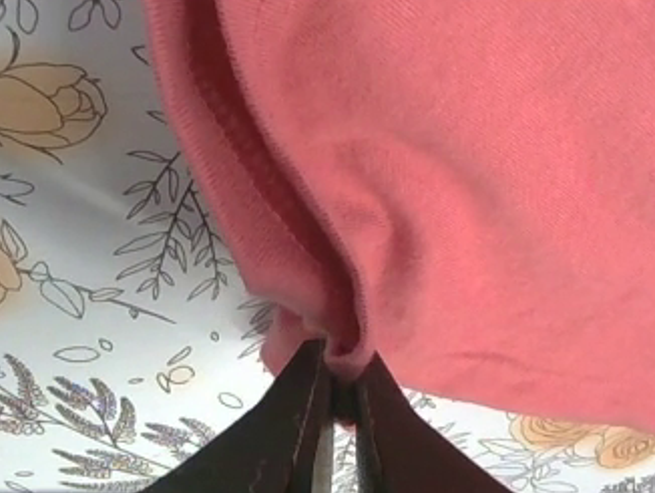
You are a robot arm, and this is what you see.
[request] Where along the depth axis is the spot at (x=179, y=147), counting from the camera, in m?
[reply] roughly 0.137 m
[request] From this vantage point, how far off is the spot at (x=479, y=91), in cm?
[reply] roughly 14.0 cm
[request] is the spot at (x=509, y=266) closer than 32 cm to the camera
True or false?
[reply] true
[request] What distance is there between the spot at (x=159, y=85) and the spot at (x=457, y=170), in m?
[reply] roughly 0.060 m
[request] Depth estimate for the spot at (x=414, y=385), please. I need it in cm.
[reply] roughly 19.6 cm
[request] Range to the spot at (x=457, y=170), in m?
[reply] roughly 0.152 m
